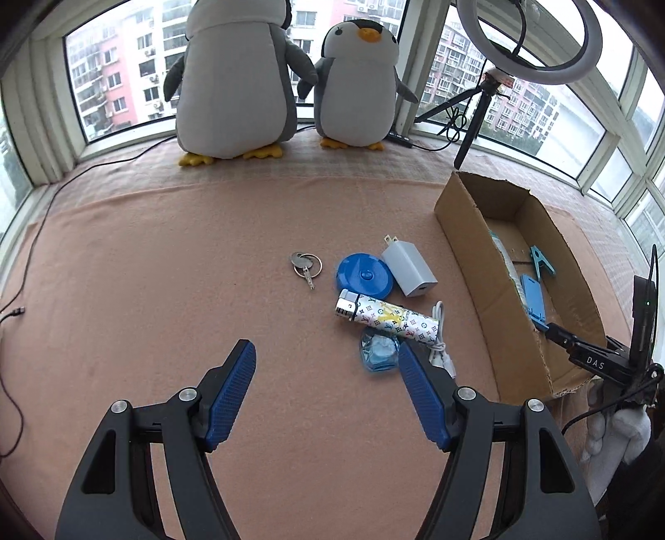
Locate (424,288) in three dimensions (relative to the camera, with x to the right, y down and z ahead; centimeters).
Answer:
(8.4, 1.1, 21.0)

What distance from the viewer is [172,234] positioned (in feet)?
0.747

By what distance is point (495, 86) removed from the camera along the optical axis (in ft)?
0.949

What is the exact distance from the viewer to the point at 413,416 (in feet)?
0.539

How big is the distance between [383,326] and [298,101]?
0.418 metres

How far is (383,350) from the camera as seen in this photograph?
17.6cm

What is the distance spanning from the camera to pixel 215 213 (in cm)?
24.9

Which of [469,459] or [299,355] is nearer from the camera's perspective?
[469,459]

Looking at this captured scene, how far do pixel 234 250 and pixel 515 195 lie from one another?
366 millimetres

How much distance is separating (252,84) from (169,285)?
0.248 m

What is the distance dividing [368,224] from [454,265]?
0.338ft

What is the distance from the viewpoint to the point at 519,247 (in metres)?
0.281

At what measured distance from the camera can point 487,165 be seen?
1.411 feet

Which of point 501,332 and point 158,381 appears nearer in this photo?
point 158,381

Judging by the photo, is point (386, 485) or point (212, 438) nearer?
point (212, 438)

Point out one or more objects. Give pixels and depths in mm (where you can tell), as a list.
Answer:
- box wall [494,290]: 191 mm
- tube [508,261]

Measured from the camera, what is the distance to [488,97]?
0.308 meters

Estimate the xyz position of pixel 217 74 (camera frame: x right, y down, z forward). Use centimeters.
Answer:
(-13.0, -23.9, 21.2)
